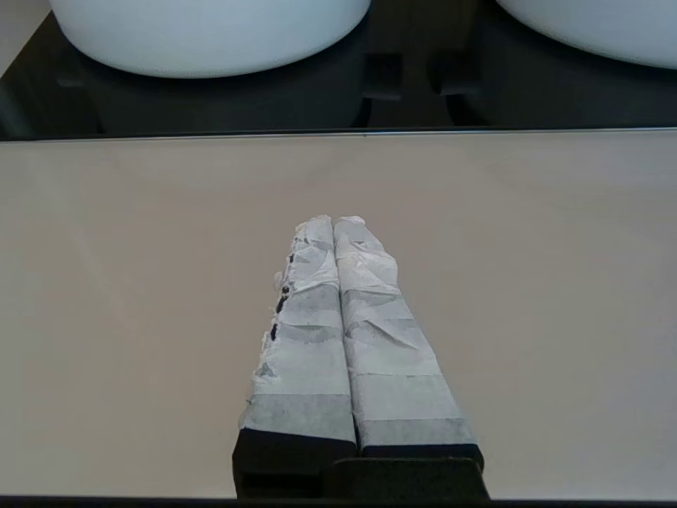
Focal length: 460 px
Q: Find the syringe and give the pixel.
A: Not visible
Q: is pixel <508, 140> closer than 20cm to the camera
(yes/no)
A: No
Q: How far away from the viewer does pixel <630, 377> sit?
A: ~24.5cm
